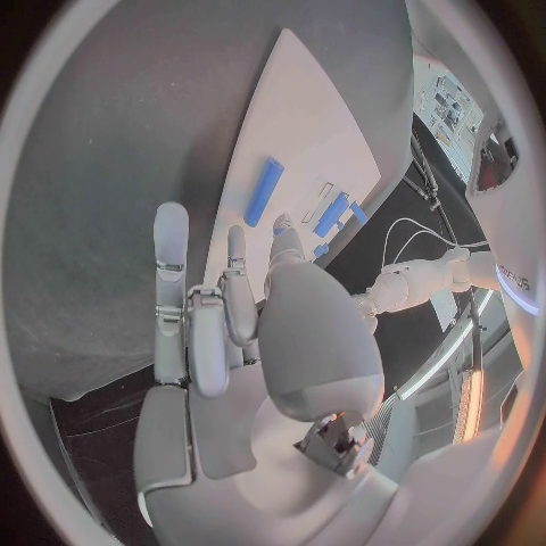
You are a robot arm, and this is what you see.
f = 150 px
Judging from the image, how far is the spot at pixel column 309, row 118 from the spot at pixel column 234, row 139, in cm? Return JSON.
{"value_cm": 6}
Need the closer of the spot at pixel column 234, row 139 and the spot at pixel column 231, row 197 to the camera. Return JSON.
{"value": "spot at pixel column 234, row 139"}
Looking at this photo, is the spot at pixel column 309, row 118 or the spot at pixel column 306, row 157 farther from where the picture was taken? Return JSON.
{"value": "spot at pixel column 306, row 157"}
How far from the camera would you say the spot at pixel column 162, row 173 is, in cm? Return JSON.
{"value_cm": 7}
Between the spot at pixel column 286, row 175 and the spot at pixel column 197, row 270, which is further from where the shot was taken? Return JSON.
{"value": "spot at pixel column 197, row 270"}
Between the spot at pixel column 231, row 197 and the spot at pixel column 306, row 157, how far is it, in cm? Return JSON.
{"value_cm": 8}
